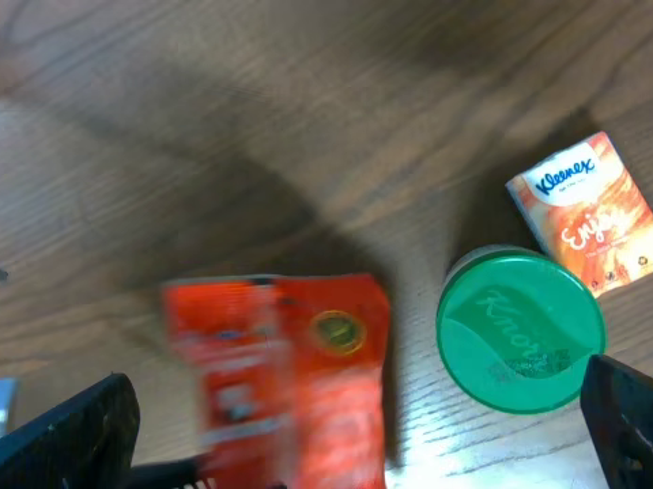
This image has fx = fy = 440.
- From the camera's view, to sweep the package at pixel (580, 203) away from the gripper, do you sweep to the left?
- No.
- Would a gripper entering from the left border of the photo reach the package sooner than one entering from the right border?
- No.
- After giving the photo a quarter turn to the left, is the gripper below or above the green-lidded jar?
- Below.
